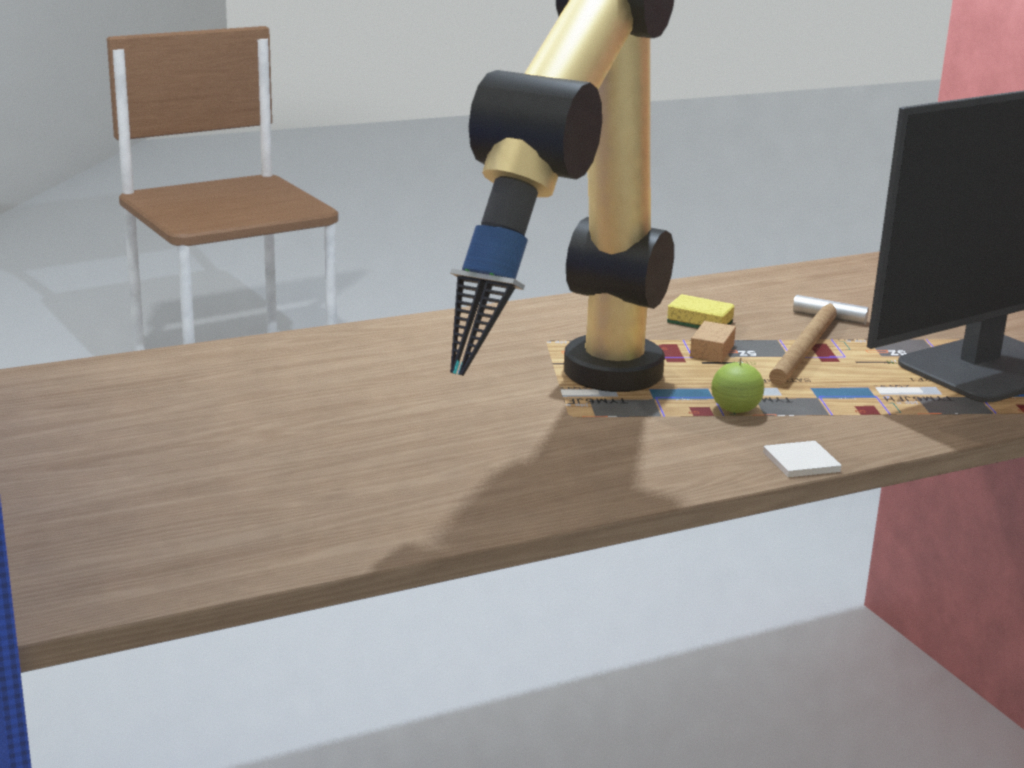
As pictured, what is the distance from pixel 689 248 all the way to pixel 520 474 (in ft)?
11.016

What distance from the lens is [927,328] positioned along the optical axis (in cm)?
197.8

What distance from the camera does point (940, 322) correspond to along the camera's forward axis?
1.988 metres

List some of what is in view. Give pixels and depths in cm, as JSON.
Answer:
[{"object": "sponge", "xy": [699, 312], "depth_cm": 219.3}, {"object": "monitor", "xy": [955, 243], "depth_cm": 194.8}]

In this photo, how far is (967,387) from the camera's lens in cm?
200.5

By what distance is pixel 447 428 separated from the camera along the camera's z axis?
1.854m

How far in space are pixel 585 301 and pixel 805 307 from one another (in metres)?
0.336

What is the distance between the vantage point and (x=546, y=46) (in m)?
1.659

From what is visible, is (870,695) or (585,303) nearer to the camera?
(585,303)

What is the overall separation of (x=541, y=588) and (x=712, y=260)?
219.5 centimetres

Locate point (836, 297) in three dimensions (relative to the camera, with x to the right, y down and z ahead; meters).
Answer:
(0.515, -0.137, 2.354)

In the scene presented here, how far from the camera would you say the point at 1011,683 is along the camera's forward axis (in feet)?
8.444

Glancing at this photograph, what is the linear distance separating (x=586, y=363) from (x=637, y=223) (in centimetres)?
20.2

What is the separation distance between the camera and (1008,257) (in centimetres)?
202.2

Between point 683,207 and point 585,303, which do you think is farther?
point 683,207

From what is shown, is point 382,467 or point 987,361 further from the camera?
point 987,361

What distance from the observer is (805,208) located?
18.019ft

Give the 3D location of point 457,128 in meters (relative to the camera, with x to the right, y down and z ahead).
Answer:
(-0.237, -1.113, 6.464)
